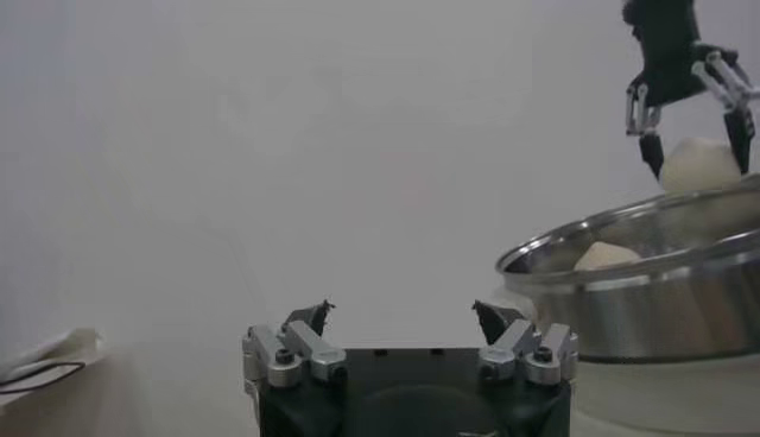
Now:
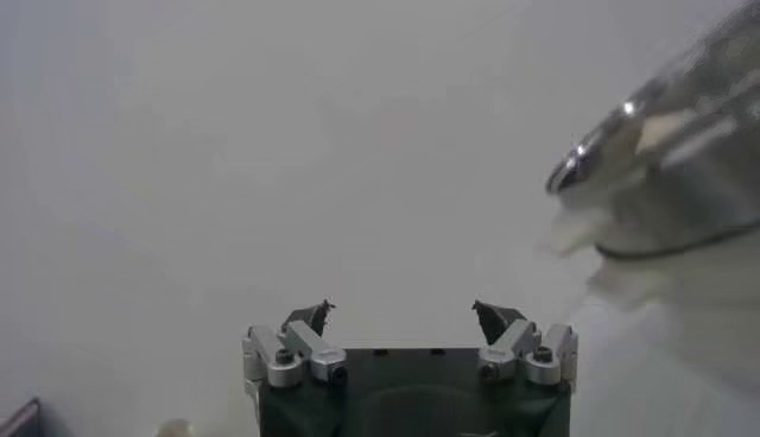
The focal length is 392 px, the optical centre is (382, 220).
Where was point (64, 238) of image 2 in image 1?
[48, 119]
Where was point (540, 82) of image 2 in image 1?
[532, 168]
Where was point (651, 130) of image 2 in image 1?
[595, 251]
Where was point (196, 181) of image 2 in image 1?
[199, 121]
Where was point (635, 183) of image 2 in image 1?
[560, 294]
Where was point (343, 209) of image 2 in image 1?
[322, 203]
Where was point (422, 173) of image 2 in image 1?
[402, 201]
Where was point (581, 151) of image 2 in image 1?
[536, 244]
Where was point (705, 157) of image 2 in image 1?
[613, 297]
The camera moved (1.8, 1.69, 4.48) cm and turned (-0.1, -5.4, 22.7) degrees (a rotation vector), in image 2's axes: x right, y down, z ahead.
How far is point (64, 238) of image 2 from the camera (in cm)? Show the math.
Match in image 1: (48, 119)
Lens distortion: small
Corrected for the turn = (48, 119) rotated by (0.1, 5.4, -22.7) degrees = (95, 246)
Parallax in x = 95 - 64 = 31 px
Pixels from centre = 95 - 382 = -287 px
Depth = (focal length * move right - pixels from centre * move ahead) / parallax = (392 * 1.8 - (-287) * 4.48) / 31 = (705.6 - (-1285.76)) / 31 = 1991.36 / 31 = 64.2 cm
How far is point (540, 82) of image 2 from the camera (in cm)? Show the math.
Match in image 1: (532, 168)
Lens distortion: small
Corrected for the turn = (532, 168) rotated by (0.1, 5.4, -22.7) degrees = (541, 102)
Parallax in y = 102 - 82 = 20 px
Pixels from centre = 102 - 220 = -118 px
Depth = (focal length * move down - pixels from centre * move ahead) / parallax = (392 * 1.69 - (-118) * 4.48) / 20 = (662.48 - (-528.64)) / 20 = 1191.12 / 20 = 59.6 cm
